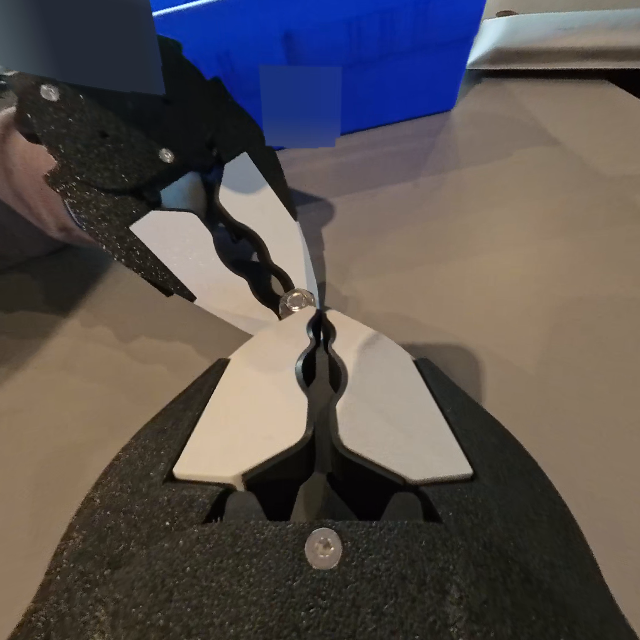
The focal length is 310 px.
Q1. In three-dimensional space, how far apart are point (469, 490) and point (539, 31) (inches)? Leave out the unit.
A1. 16.7

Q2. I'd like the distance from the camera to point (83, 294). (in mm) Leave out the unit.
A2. 233

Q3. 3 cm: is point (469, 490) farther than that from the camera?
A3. Yes.

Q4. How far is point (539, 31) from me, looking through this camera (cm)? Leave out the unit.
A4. 30.1

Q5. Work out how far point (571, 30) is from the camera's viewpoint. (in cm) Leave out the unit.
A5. 29.1

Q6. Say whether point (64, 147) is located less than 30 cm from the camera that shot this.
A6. Yes.

